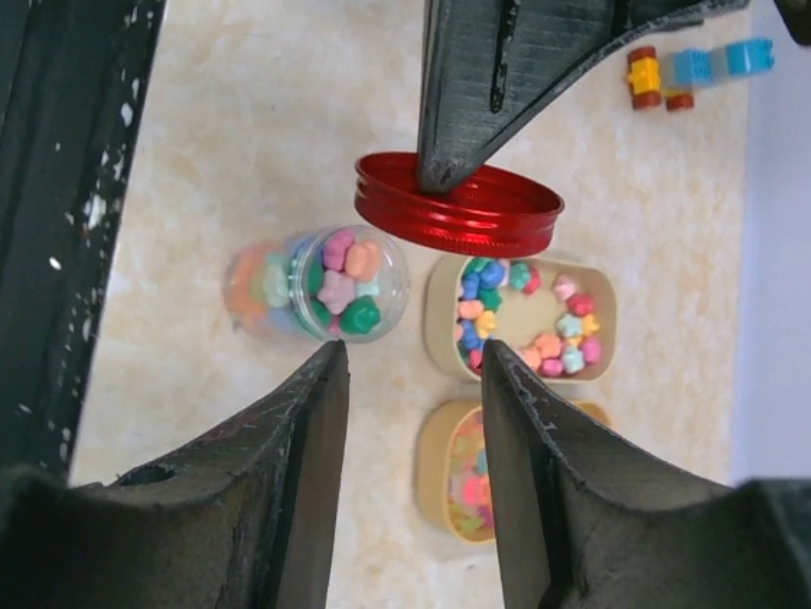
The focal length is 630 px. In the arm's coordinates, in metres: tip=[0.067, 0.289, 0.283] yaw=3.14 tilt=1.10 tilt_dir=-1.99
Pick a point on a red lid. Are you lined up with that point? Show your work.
Red lid: pixel (492, 218)
Spot straight below the gripper: (128, 330)
Gap right in the picture ≈ 0.031 m
Gap up in the picture ≈ 0.036 m
Picture right, in the arm's axes = (cos(yaw), sin(yaw)) = (cos(3.14), sin(3.14)) = (-1.000, 0.002)
Picture up, in the arm's axes = (-sin(yaw), cos(yaw)) = (-0.002, -1.000)
Move = gap right · picture right + gap up · picture up = 0.031 · (-1.000, 0.002) + 0.036 · (-0.002, -1.000) = (-0.031, -0.036) m
Target = tip + move = (0.067, 0.289) + (-0.031, -0.036) = (0.036, 0.253) m
Distance to move = √((-0.031)² + (-0.036)²) = 0.048 m
Lined up (within 0.02 m)? 0.048 ≥ 0.02, so no
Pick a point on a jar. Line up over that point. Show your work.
Jar: pixel (315, 283)
Spot straight below the gripper: (128, 330)
Gap right in the picture ≈ 0.070 m
Gap up in the picture ≈ 0.026 m
Picture right, in the arm's axes = (cos(yaw), sin(yaw)) = (cos(3.14), sin(3.14)) = (-1.000, 0.002)
Picture up, in the arm's axes = (-sin(yaw), cos(yaw)) = (-0.002, -1.000)
Move = gap right · picture right + gap up · picture up = 0.070 · (-1.000, 0.002) + 0.026 · (-0.002, -1.000) = (-0.070, -0.026) m
Target = tip + move = (0.067, 0.289) + (-0.070, -0.026) = (-0.003, 0.263) m
Distance to move = √((-0.070)² + (-0.026)²) = 0.075 m
Already lined up (within 0.02 m)? 0.075 ≥ 0.02, so no
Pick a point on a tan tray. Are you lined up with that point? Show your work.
Tan tray: pixel (527, 313)
Spot straight below the gripper: (128, 330)
Gap right in the picture ≈ 0.320 m
Gap up in the picture ≈ 0.011 m
Picture right, in the arm's axes = (cos(yaw), sin(yaw)) = (cos(3.14), sin(3.14)) = (-1.000, 0.002)
Picture up, in the arm's axes = (-sin(yaw), cos(yaw)) = (-0.002, -1.000)
Move = gap right · picture right + gap up · picture up = 0.320 · (-1.000, 0.002) + 0.011 · (-0.002, -1.000) = (-0.320, -0.010) m
Target = tip + move = (0.067, 0.289) + (-0.320, -0.010) = (-0.253, 0.279) m
Distance to move = √((-0.320)² + (-0.010)²) = 0.320 m
Lined up (within 0.02 m)? 0.320 ≥ 0.02, so no
